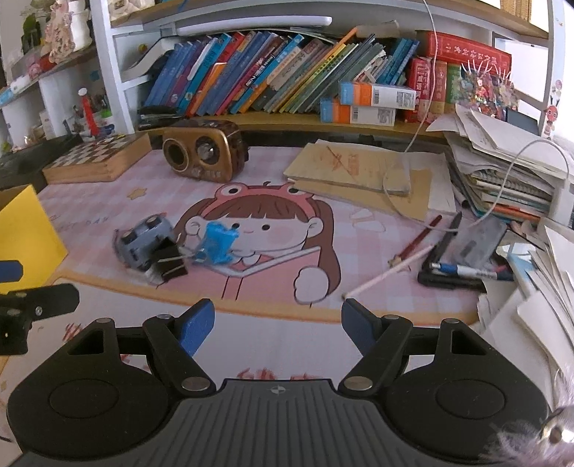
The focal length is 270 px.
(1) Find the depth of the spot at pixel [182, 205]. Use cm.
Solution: 36.8cm
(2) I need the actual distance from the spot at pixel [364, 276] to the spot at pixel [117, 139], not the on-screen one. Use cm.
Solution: 58.8cm
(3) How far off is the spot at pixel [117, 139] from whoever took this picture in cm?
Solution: 52.0cm
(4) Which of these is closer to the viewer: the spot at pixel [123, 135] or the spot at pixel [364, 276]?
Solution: The spot at pixel [364, 276]
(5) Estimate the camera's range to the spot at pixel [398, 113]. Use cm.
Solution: 47.6cm
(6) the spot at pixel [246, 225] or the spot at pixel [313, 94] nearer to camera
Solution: The spot at pixel [246, 225]
